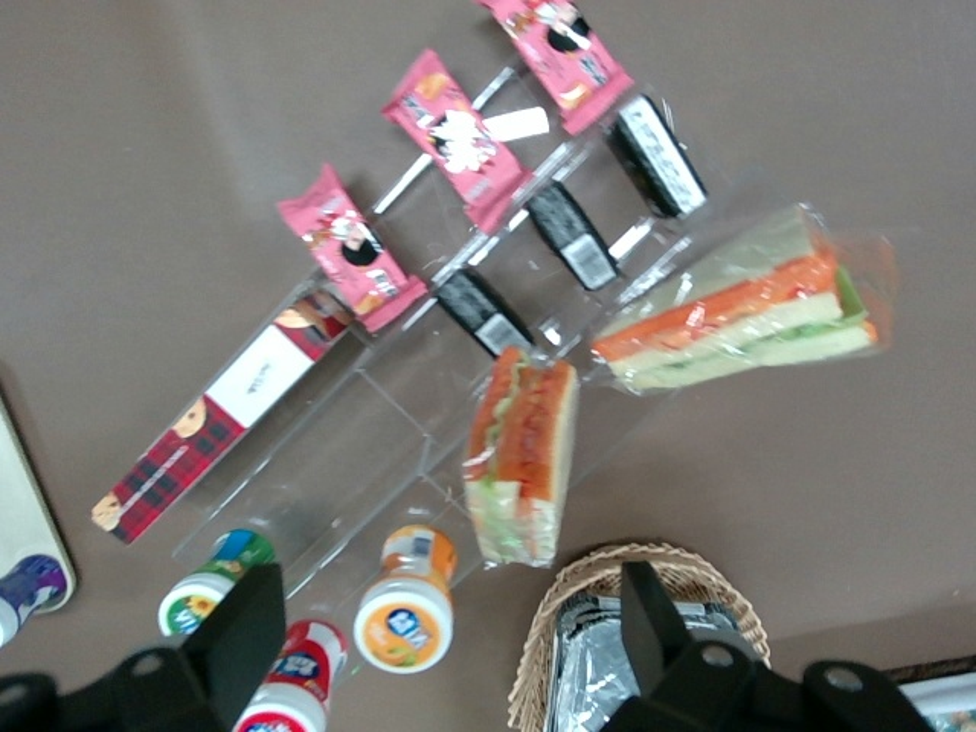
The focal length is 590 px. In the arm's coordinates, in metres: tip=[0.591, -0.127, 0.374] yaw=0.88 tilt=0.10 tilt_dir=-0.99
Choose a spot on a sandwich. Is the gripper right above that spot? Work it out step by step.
Sandwich: at (770, 301)
Where the gripper would land: (488, 385)
Offset right in the image ≈ 0.138 m
Offset up in the image ≈ 0.053 m
Image right, in the arm's axes = (cos(yaw), sin(yaw)) = (cos(0.88), sin(0.88)) = (0.637, 0.771)
Image up, in the arm's axes = (-sin(yaw), cos(yaw)) = (-0.771, 0.637)
Move = offset right × image right + offset up × image up = 0.138 × (0.637, 0.771) + 0.053 × (-0.771, 0.637) = (0.047, 0.140) m
New position = tip + move = (0.591, -0.127) + (0.047, 0.140) = (0.638, 0.013) m
Length of the move = √(0.047² + 0.140²) = 0.148 m
Lined up (within 0.02 m)? 0.148 ≥ 0.02, so no
